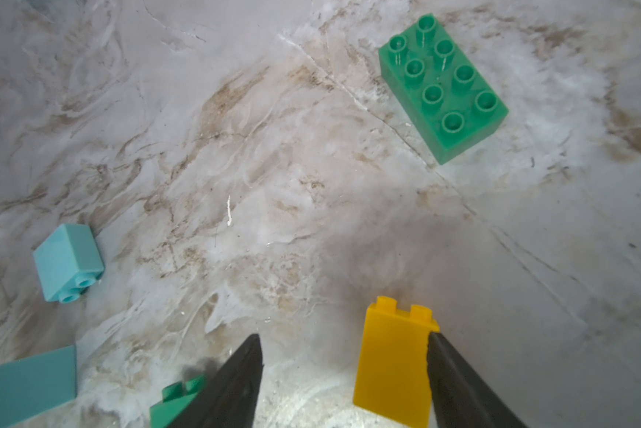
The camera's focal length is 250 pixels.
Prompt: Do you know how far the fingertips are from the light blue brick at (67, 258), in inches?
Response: 7.8 in

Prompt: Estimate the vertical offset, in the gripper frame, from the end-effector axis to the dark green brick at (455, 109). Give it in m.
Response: Up 0.074 m

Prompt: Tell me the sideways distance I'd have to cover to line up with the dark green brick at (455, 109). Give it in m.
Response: Right 0.050 m

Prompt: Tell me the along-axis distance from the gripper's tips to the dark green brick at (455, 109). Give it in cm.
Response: 5.9 cm

